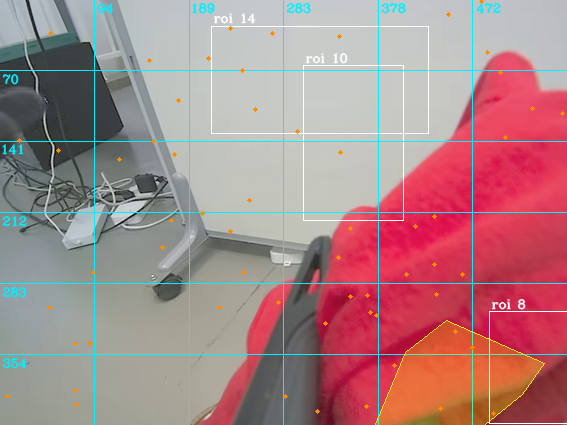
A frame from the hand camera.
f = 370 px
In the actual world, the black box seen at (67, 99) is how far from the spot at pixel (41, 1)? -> Straight line: 0.56 meters.
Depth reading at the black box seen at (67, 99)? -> 1.89 meters, roughly.
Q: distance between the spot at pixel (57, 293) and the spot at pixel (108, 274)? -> Just about 0.13 meters.
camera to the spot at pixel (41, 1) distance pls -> Around 1.99 meters.
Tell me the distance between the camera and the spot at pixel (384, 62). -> It's 0.57 meters away.
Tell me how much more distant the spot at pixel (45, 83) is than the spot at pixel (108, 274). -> The spot at pixel (45, 83) sits 0.66 meters further back.
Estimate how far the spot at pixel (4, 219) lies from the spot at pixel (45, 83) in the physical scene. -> They're about 0.63 meters apart.
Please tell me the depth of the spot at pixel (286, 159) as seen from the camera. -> About 0.76 meters.
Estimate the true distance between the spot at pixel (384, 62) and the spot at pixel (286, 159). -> Close to 0.28 meters.
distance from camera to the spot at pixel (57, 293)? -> 1.02 meters.
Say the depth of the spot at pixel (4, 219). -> Around 1.46 meters.
